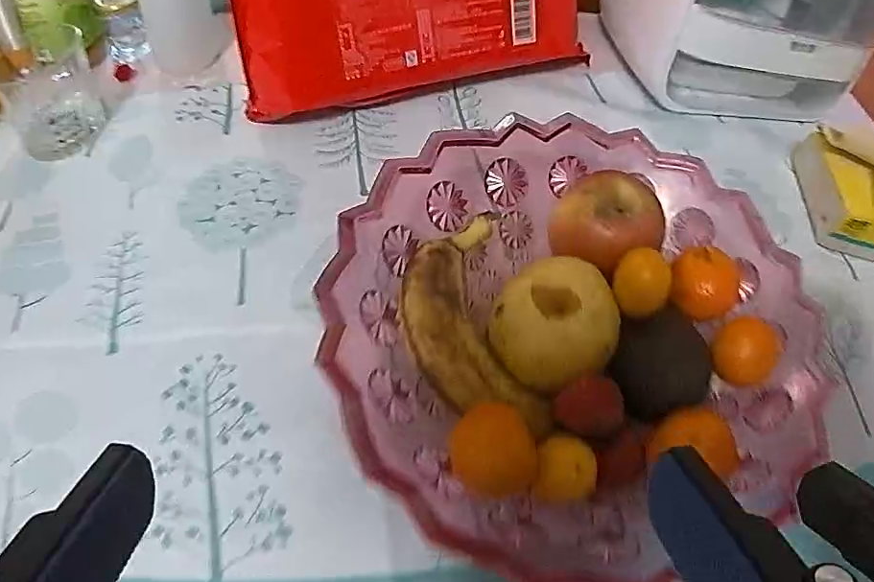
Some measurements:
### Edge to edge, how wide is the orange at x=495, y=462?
~37 millimeters

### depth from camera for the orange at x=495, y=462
~237 millimeters

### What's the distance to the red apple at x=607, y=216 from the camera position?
~300 millimeters

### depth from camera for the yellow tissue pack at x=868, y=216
~350 millimeters

